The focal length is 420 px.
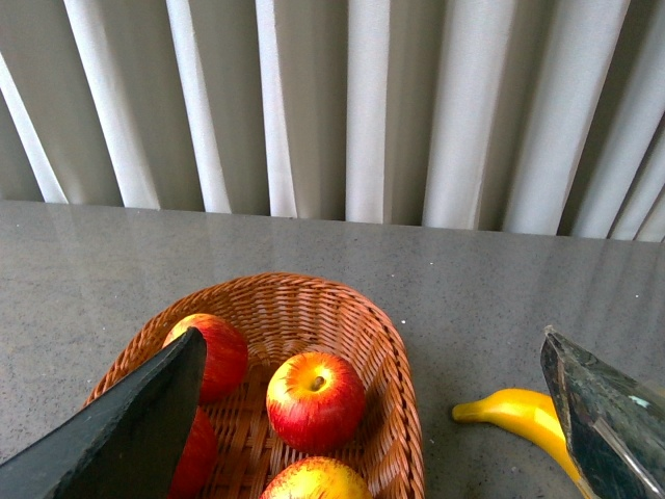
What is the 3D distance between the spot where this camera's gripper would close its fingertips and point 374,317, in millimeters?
275

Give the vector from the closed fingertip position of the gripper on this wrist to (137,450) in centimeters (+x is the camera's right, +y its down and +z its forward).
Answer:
(-4.3, 1.3, -3.0)

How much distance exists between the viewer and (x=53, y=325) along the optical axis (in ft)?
1.58

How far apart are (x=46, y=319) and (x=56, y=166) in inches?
13.76

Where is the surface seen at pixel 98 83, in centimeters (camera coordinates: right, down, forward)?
(-35.1, -25.8, 61.6)

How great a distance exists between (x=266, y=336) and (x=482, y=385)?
0.22 meters

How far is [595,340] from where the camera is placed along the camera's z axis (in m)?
0.45

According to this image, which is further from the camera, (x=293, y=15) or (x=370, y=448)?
(x=293, y=15)

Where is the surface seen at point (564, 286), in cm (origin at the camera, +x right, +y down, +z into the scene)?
(30.4, 4.0, 53.9)

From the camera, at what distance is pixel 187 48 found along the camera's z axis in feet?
1.86

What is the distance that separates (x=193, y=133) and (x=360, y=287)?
14.22 inches

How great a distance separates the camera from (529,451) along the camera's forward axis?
341 mm

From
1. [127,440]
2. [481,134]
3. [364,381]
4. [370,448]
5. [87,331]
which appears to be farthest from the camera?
[481,134]

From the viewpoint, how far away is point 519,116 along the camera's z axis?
23.78 inches

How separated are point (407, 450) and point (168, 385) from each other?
22.7cm

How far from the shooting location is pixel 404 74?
22.61 inches

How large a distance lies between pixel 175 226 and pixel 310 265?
10.56 inches

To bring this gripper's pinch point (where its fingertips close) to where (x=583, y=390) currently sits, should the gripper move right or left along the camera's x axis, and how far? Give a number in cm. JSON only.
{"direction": "right", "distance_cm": 4.1}

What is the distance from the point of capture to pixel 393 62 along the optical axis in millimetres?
551

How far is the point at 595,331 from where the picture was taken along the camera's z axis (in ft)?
1.52

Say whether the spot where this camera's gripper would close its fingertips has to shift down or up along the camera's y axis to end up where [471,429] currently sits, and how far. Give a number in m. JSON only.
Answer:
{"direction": "down", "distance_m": 0.130}

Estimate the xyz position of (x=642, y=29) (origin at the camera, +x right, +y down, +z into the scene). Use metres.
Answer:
(0.385, -0.280, 0.511)

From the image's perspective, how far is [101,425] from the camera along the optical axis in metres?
0.07

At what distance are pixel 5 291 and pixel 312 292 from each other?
0.43m

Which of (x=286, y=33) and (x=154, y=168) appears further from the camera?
(x=154, y=168)

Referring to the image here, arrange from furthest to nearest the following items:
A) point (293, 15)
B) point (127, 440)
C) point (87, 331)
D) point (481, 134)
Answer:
point (481, 134), point (293, 15), point (87, 331), point (127, 440)

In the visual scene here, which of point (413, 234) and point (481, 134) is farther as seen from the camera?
point (413, 234)
